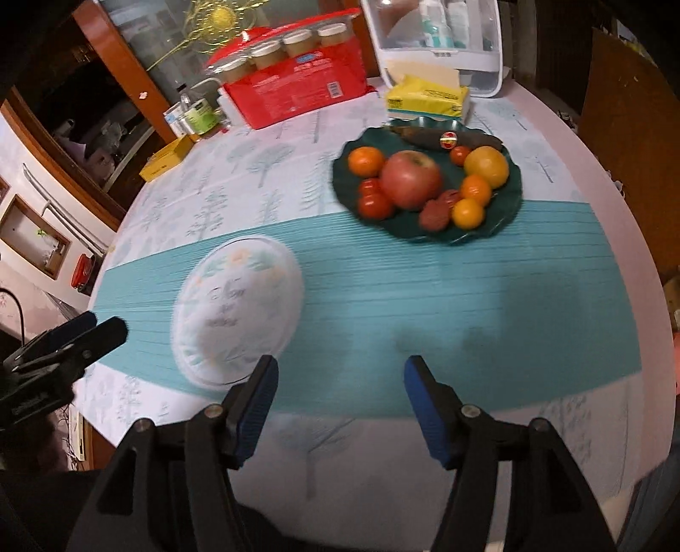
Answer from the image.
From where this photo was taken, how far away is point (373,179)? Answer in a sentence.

I'd say 10.9 inches.

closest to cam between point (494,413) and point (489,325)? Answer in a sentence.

It's point (494,413).

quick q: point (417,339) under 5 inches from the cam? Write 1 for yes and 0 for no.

0

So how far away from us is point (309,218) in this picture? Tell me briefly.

Looks like 12.3 inches.

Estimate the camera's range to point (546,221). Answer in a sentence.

It's 8.9 inches away.

